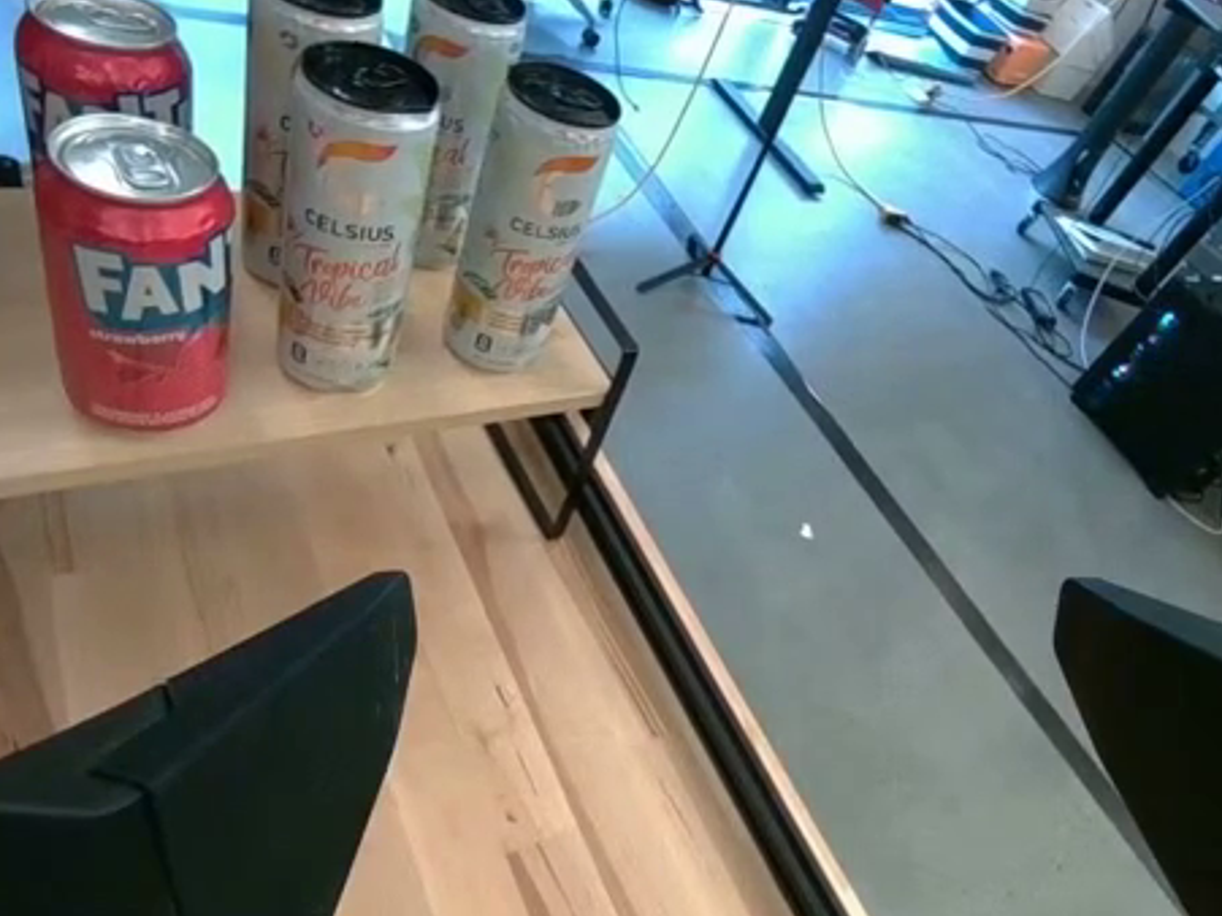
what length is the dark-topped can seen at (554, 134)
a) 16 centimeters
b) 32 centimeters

a) 16 centimeters

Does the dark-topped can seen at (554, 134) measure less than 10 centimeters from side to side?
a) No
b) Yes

b) Yes

